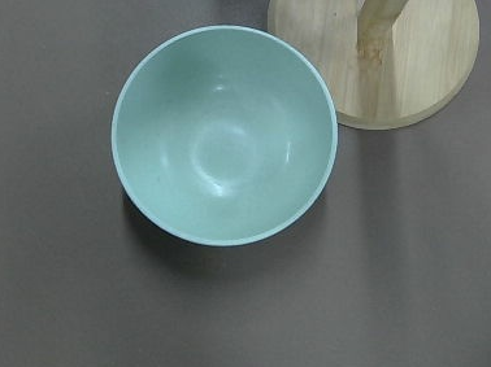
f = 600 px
Edge to edge, how wide is the green bowl at <225, 132>? (in centimetres) Leave out the unit.

13.3

Looking at this photo, what's the depth of the wooden stand at <383, 16>? (in centimetres) Leave out the unit.

37.9

Looking at this photo, what's the depth of the green bowl at <225, 132>? (in centimetres) Leave out the unit.

40.6

